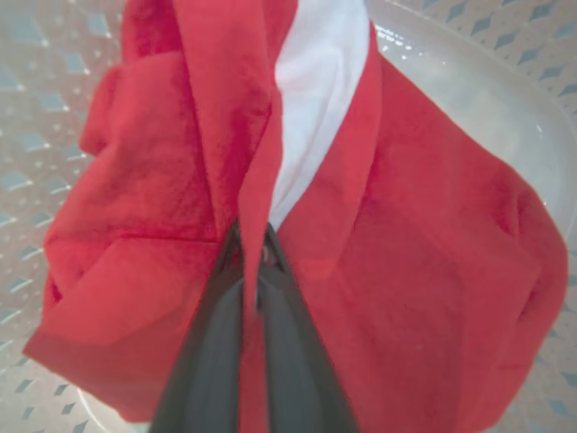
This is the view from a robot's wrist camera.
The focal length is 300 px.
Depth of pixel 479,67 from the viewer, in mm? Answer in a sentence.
The depth is 140 millimetres.
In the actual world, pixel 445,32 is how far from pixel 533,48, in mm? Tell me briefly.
Estimated: 35 millimetres.
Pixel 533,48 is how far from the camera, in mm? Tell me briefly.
Roughly 125 millimetres from the viewpoint.
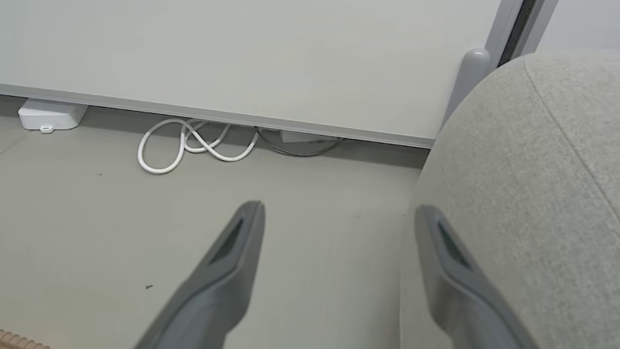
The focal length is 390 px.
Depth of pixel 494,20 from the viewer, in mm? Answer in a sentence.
The depth is 518 millimetres.
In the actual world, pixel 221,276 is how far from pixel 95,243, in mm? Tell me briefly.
Estimated: 535 millimetres.
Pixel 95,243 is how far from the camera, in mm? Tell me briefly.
Roughly 533 millimetres from the viewpoint.
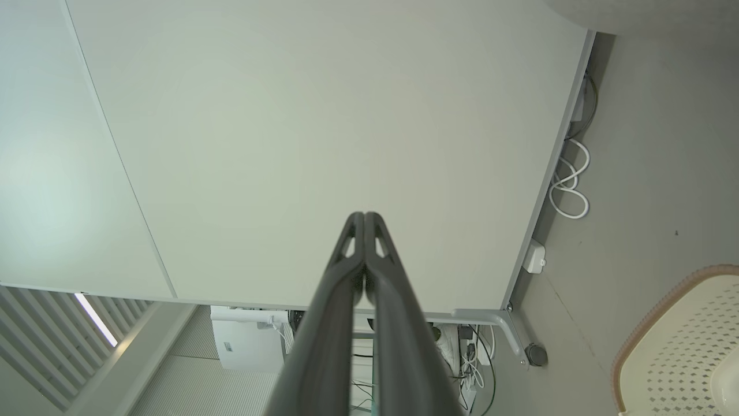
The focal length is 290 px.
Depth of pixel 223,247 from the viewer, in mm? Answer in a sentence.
The depth is 902 millimetres.
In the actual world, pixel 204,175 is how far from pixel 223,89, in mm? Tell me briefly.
Estimated: 249 millimetres.
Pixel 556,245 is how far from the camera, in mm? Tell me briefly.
Roughly 801 millimetres from the viewpoint.
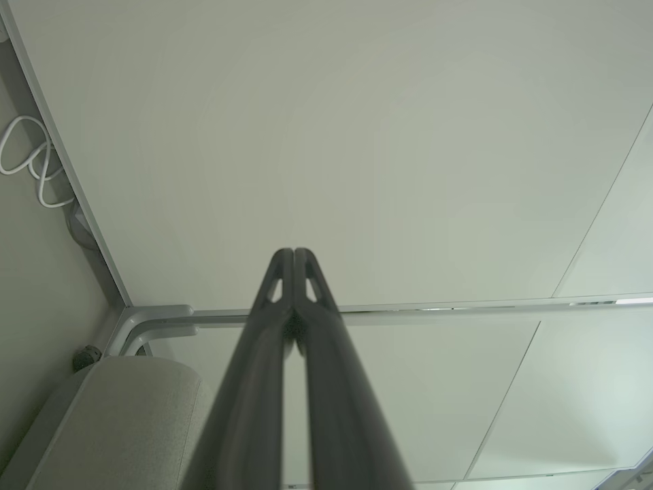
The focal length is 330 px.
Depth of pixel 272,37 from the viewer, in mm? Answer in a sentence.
The depth is 548 millimetres.
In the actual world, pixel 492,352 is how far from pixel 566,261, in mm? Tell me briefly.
Estimated: 345 millimetres.
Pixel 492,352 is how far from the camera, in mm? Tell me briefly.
Roughly 1051 millimetres from the viewpoint.
